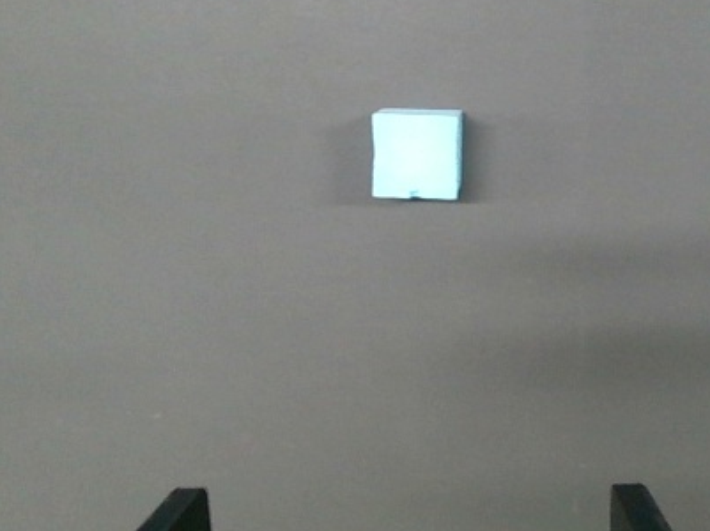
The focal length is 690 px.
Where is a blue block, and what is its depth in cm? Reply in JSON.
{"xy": [418, 144], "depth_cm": 50.7}
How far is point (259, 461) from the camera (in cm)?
62.3
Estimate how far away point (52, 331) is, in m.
0.595
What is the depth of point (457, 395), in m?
0.599
